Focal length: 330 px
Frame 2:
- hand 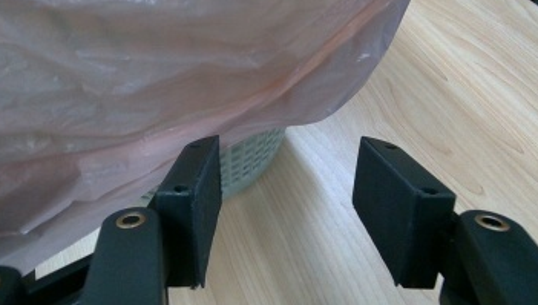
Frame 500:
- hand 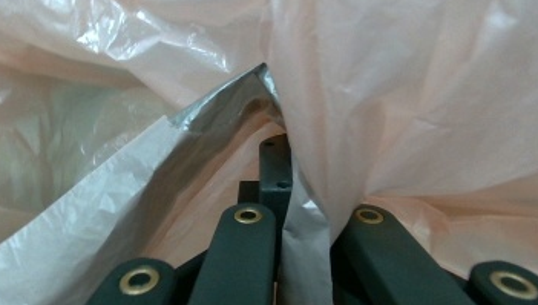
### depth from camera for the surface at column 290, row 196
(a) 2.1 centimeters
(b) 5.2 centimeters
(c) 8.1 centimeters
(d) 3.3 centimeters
(c)

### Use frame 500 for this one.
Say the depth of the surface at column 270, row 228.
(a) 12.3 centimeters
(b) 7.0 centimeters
(b)

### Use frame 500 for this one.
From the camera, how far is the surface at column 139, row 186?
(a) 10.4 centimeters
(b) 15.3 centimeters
(a)

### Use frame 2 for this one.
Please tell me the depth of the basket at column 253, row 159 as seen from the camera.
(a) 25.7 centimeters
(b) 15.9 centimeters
(a)

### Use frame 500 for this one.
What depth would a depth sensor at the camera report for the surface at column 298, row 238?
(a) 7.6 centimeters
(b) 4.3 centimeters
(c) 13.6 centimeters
(a)

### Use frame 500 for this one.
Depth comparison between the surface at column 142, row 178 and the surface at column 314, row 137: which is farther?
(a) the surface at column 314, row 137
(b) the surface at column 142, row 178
(b)

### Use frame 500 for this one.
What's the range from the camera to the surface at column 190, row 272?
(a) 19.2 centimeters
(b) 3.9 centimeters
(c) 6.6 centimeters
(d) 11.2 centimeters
(c)

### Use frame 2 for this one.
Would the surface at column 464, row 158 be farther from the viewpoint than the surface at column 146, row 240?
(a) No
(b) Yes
(b)

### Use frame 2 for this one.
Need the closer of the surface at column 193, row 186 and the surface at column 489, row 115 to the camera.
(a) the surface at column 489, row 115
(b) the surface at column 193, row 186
(b)

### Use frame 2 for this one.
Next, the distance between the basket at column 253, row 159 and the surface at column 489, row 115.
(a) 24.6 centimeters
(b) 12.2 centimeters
(a)

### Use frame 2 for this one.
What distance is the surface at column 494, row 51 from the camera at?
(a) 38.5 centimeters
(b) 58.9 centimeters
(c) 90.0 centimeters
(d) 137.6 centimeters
(a)

